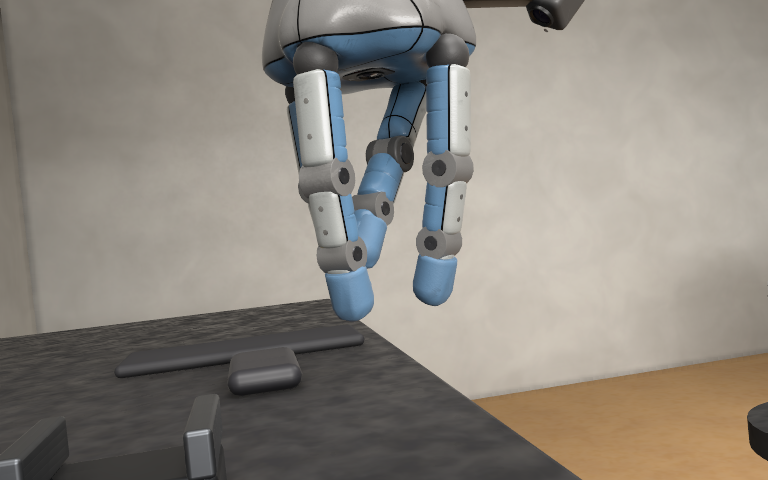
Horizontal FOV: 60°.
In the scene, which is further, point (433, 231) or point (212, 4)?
point (212, 4)

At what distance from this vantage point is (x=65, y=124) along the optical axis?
354.8 centimetres

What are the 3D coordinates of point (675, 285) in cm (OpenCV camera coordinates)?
(189.0, 29.5, 428.5)

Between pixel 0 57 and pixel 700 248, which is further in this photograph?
pixel 700 248

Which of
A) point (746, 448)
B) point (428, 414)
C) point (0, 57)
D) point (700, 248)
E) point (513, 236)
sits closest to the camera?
point (428, 414)

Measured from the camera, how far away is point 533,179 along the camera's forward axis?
408.8 centimetres

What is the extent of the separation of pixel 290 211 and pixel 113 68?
1.227 metres

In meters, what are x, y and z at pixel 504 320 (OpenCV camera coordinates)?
(0.738, 0.493, 4.048)

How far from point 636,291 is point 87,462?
4151 millimetres

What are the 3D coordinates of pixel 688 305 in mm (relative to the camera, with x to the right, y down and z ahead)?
(1983, 427, 4304)

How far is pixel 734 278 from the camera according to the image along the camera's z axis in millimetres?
4373

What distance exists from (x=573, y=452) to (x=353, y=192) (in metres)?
1.837

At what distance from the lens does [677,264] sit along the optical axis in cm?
428.8

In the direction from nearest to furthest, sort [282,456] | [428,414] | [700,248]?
[282,456]
[428,414]
[700,248]

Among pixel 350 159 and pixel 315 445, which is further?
pixel 350 159

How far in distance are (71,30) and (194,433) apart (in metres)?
3.694

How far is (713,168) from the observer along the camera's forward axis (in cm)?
434.3

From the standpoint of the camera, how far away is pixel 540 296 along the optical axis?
4.096 meters

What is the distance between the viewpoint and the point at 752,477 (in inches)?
99.48

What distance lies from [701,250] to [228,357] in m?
3.975

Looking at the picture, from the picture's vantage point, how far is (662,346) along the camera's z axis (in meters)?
4.265

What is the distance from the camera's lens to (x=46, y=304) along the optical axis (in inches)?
138.87

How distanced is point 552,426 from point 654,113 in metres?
2.167
